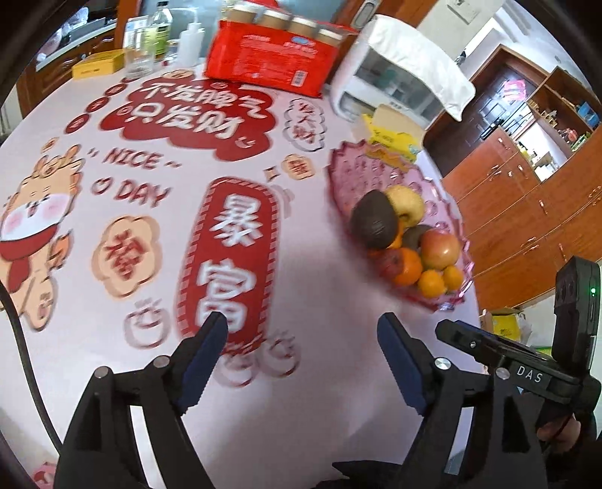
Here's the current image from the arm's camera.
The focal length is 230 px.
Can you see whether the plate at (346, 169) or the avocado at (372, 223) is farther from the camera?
the plate
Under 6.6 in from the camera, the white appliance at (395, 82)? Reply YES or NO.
NO
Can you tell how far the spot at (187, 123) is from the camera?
11.8 in
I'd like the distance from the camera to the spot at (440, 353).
11.3 in
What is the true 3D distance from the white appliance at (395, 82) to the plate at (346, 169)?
12.4 in
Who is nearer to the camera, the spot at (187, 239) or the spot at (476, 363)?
the spot at (187, 239)
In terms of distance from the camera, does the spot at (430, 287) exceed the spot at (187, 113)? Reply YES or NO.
NO
